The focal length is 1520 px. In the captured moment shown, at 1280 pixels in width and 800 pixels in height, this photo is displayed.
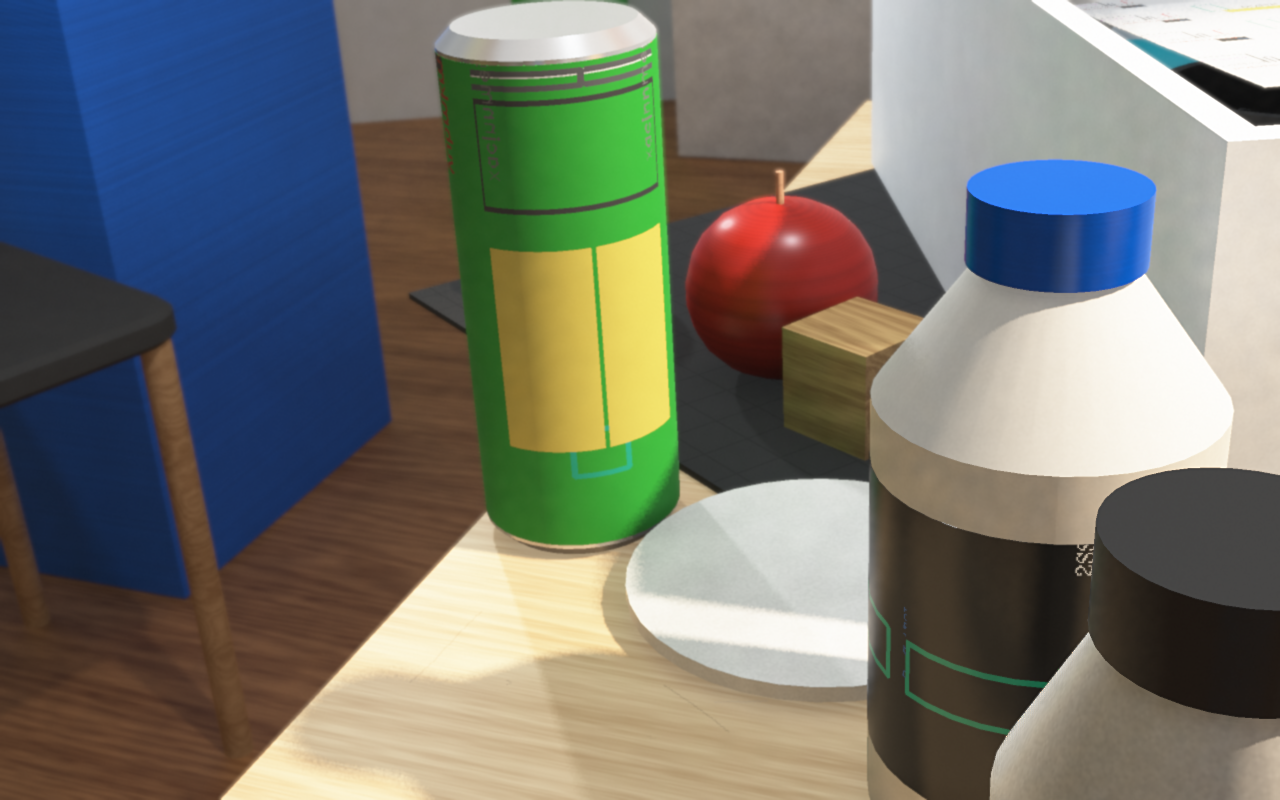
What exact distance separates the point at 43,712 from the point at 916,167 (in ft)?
4.17

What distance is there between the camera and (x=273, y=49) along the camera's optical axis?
1777 millimetres

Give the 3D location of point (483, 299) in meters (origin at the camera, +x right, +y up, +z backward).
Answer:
(-0.038, 0.025, -0.371)

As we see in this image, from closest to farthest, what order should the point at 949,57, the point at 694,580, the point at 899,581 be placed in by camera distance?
the point at 899,581
the point at 694,580
the point at 949,57

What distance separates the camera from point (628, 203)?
0.36m

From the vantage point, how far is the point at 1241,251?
289 mm

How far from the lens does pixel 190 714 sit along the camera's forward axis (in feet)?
5.04

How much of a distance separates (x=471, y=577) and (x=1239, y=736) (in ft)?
0.84

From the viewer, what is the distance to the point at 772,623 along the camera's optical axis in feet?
1.15

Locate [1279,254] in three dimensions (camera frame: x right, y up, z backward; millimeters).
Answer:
(122, 28, -289)

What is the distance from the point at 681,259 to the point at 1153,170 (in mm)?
285

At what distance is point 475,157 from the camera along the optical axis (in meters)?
0.35

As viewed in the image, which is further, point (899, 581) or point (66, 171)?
point (66, 171)

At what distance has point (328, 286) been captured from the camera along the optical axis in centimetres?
194.0

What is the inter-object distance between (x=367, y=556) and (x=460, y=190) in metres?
1.48

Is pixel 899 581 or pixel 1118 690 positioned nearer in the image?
pixel 1118 690

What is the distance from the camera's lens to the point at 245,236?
1.76m

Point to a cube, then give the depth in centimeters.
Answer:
[839,370], 42.7 centimeters
